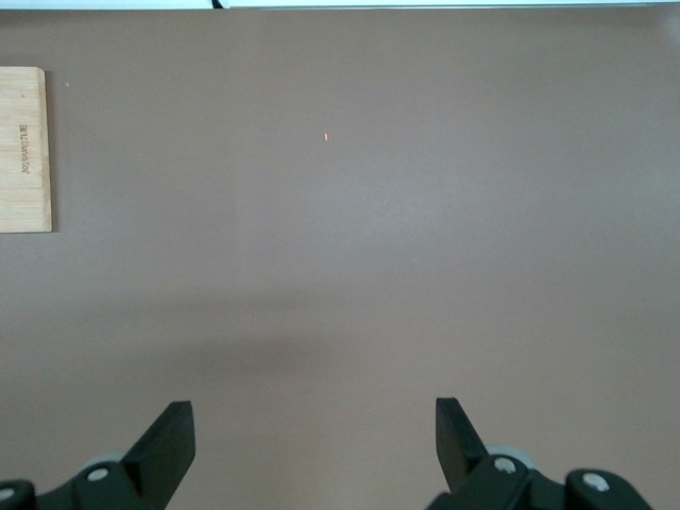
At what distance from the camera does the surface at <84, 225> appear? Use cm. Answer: 61.6
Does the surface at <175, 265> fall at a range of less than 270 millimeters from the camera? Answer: No
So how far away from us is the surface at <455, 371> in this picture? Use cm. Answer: 64.2
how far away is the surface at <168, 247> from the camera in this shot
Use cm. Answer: 62.1
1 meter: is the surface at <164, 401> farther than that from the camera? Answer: No
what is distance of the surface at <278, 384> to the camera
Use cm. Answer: 63.4
